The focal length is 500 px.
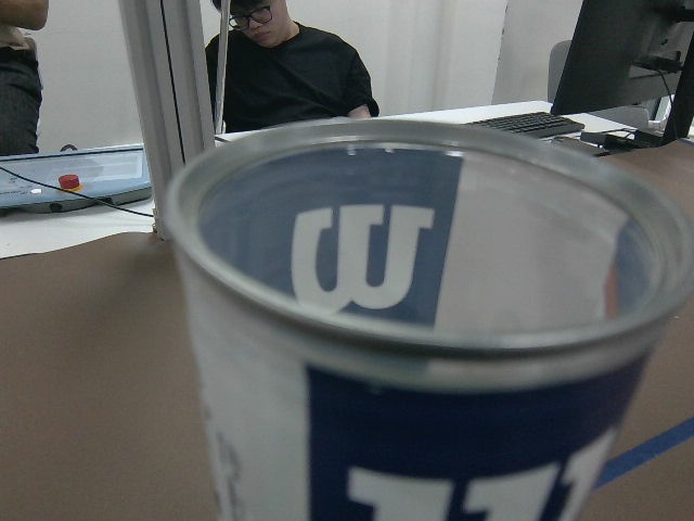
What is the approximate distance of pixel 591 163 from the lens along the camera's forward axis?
16.7cm

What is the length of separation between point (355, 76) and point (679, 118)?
94.6 cm

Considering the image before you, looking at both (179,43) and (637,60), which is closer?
(179,43)

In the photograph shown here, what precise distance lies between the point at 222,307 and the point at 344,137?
8.3 centimetres

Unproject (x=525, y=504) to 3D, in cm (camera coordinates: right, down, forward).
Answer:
(3.9, 5.2, 10.9)

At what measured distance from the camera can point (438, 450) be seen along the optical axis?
93 millimetres

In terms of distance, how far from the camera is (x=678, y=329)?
0.397m

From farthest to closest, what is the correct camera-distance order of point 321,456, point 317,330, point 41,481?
point 41,481, point 321,456, point 317,330

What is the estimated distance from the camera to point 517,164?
162 mm

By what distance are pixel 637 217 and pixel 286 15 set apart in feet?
4.886

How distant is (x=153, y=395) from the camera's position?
32.6 centimetres

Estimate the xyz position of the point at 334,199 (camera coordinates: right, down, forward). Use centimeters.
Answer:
(-0.4, -2.0, 16.0)

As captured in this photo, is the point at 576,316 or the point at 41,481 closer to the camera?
the point at 576,316

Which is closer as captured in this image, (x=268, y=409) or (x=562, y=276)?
(x=268, y=409)

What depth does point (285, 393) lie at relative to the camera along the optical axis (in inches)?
3.80

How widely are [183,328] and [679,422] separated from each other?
0.346 metres

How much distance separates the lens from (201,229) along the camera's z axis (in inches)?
4.91

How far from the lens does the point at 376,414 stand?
89mm

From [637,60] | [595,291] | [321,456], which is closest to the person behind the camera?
[321,456]

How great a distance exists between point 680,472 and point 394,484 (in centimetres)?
24.2

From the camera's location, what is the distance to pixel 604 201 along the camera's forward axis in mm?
158

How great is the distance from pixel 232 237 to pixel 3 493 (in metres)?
0.232

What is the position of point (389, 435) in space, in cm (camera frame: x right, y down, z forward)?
(0.9, 3.6, 10.4)
